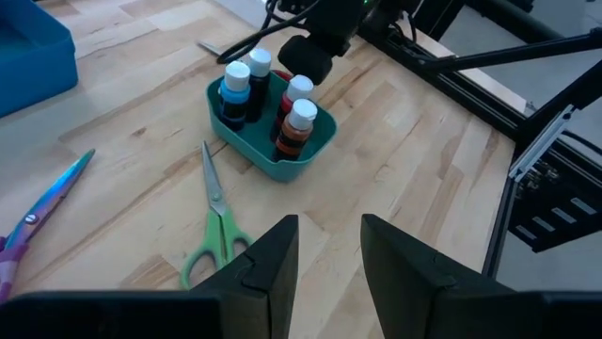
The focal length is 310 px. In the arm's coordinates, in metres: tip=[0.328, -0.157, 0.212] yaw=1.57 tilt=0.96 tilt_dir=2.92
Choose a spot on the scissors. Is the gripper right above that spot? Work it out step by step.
Scissors: at (13, 244)
Going straight down, the gripper lands at: (243, 316)
Gap right in the image ≈ -0.206 m
Gap up in the image ≈ 0.047 m
Image right, in the arm's axes = (cos(yaw), sin(yaw)) = (cos(1.57), sin(1.57)) = (0.001, 1.000)
Image up, in the arm's axes = (-sin(yaw), cos(yaw)) = (-1.000, 0.001)
Move = gap right × image right + gap up × image up = -0.206 × (0.001, 1.000) + 0.047 × (-1.000, 0.001) = (-0.047, -0.206) m
Target = tip + move = (0.328, -0.157) + (-0.047, -0.206) = (0.281, -0.363) m
Length of the move = √((-0.047)² + (-0.206)²) = 0.211 m
Lined up (within 0.02 m)? 0.211 ≥ 0.02, so no
